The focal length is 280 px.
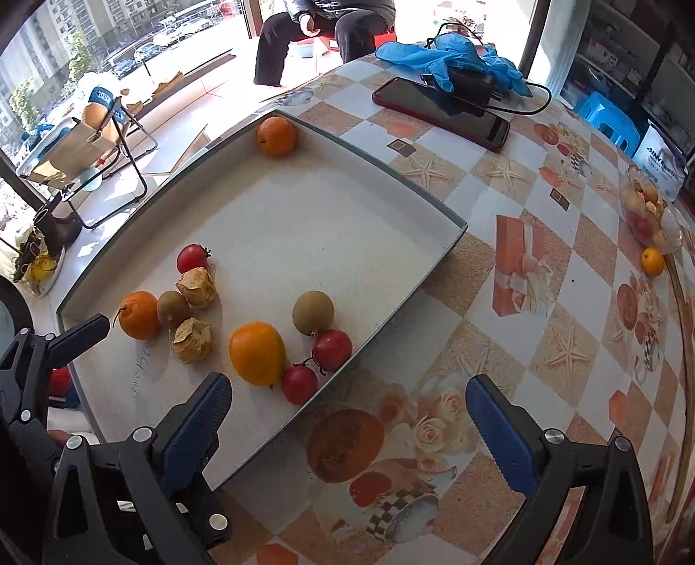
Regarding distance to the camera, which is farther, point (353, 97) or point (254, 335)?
point (353, 97)

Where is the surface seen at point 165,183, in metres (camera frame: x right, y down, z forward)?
(-0.154, -0.086, 0.193)

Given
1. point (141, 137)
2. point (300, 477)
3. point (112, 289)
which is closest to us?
point (300, 477)

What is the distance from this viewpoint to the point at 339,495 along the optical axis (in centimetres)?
13.7

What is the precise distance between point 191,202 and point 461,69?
355 millimetres

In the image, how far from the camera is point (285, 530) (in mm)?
126

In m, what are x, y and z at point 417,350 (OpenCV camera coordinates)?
(0.045, 0.044, 0.174)

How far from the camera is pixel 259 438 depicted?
0.494 ft

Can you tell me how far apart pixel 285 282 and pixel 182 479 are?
14.6 centimetres

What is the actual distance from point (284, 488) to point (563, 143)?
1.596 ft

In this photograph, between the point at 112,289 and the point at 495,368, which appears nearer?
the point at 495,368

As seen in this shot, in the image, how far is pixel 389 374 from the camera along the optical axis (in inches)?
6.64

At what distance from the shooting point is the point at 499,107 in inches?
11.42

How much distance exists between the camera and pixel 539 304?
0.182m

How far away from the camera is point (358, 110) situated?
27.8 cm

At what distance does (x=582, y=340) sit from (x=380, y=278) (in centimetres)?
17.9

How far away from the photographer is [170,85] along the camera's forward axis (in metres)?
1.084

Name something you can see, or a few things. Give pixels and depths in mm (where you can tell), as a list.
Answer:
- dark phone (442, 111): 266 mm
- blue cloth (449, 56)
- loose orange (653, 261)
